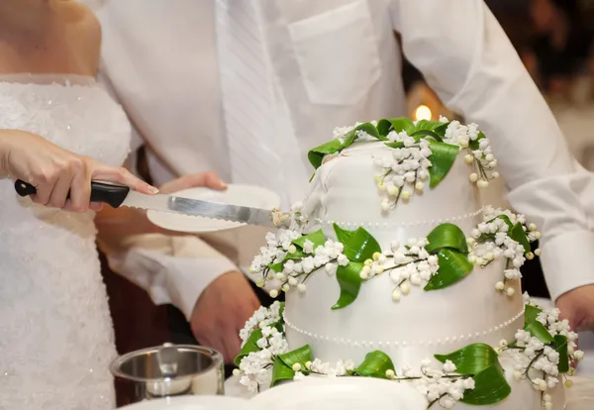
How far are the stainless steel pot at pixel (168, 372) and the cake knife at pixel (175, 205) from each other? I need it in m. Roughly is fine. Use a full sentence.
Between the stainless steel pot at pixel (168, 372) and the cake knife at pixel (175, 205), the distance is 0.2 m.
Camera-to-cake knife range? I need it in m. Roughly is fine. Use a full sentence.
Relative to the camera, the cake knife sits at a depth of 1.4 m.
What depth would a depth sensor at the camera report for the stainless steel pot? I need it in m. Roughly is fine. Use a full sentence.
The range from the camera to the stainless steel pot is 1.3 m.
How far away from the viewer does the surface at (9, 299) sit? I need it in m. Roughly is fine. Use a full sentence.
In this image, the depth of the surface at (9, 299) is roughly 1.6 m.
At what distance from the camera does the surface at (77, 282) appear? I need it in m. Roughly is fine. Use a full sentence.
The surface at (77, 282) appears at a camera distance of 1.7 m.
Estimate the distance from the camera to the surface at (255, 67). I need it in m. Roughly is fine. Use a full sentence.
The range from the camera to the surface at (255, 67) is 1.9 m.
i need the depth for the surface at (325, 31)
I need it in m. Roughly is fine. Use a full sentence.
The surface at (325, 31) has a depth from the camera of 1.9 m.
Q: distance between the surface at (255, 67) and the surface at (9, 299)? I need it in m. Roughly is fine. Use a full sentence.
The 3D distance between the surface at (255, 67) and the surface at (9, 299) comes to 0.6 m.
